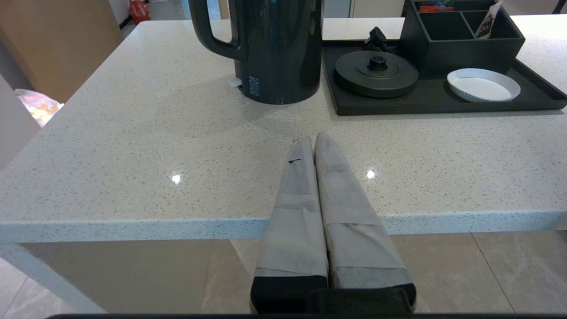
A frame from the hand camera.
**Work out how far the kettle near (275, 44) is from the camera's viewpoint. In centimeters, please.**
36.9

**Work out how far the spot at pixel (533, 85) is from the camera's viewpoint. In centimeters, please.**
49.8

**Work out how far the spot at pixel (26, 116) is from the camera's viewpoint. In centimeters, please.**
105.3

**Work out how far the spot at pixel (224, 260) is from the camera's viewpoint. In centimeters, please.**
116.6

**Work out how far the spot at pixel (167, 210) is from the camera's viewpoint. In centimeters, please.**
32.0

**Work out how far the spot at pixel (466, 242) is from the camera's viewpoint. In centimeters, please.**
120.6

